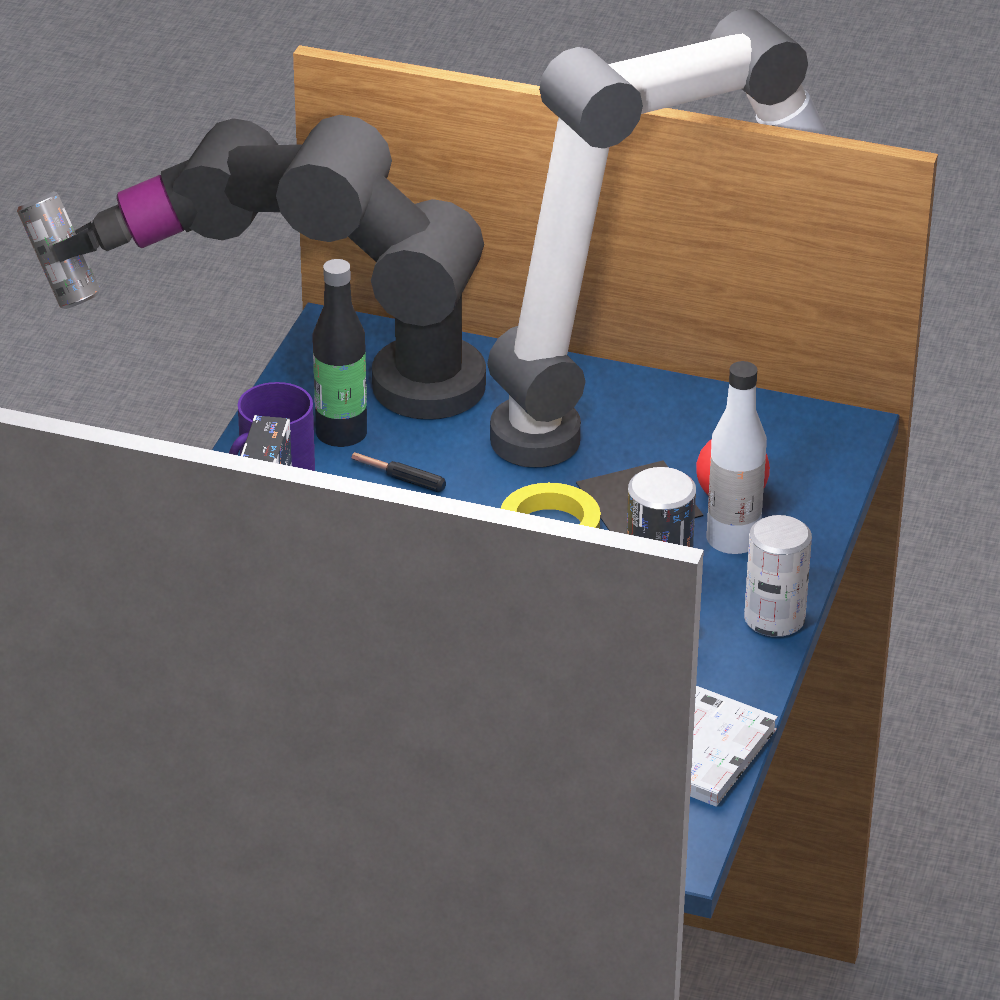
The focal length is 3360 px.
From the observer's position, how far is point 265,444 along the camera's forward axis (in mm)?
3607

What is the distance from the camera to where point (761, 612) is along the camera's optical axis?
3.608 meters

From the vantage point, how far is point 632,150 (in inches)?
152.02

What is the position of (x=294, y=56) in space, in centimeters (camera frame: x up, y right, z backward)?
(51.9, -24.0, -393.1)

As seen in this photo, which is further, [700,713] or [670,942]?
[700,713]

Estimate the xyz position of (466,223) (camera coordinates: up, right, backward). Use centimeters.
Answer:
(31.9, -3.9, -387.8)

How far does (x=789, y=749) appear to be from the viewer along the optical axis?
14.201 feet

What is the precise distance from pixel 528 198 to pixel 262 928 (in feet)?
3.478

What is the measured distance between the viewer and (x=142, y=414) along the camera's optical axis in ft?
18.035

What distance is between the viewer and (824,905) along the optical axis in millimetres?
4473

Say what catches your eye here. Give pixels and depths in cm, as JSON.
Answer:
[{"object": "screwdriver", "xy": [405, 473], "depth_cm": 383.1}]

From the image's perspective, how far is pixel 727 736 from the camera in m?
3.474

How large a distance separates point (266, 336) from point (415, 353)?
1.789 meters

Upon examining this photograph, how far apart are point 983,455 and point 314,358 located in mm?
1868

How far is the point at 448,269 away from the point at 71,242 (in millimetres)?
481

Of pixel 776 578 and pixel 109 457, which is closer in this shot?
pixel 109 457

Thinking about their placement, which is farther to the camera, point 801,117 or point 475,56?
point 475,56

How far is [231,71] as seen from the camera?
6.367 meters
